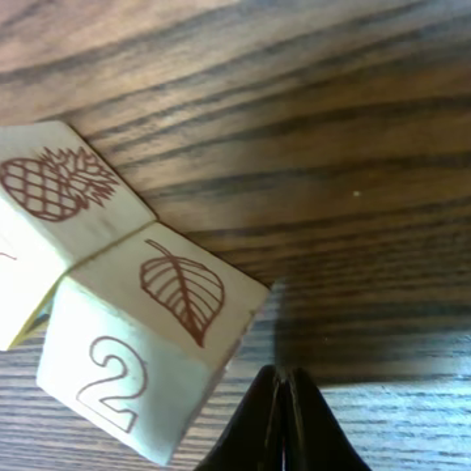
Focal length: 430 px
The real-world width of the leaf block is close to 0.031 m.
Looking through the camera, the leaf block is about 0.069 m away.
